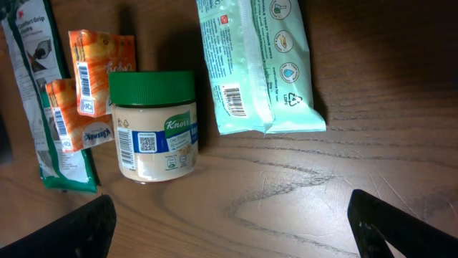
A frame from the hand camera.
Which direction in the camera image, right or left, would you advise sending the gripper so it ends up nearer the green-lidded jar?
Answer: left
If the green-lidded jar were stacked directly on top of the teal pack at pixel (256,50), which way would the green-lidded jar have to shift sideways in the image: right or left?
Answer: right
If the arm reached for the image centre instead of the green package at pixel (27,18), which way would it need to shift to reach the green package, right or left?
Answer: left
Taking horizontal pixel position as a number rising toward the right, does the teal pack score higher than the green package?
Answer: yes
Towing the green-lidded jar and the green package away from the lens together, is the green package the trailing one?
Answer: no
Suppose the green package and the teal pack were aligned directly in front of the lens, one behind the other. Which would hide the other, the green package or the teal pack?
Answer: the teal pack
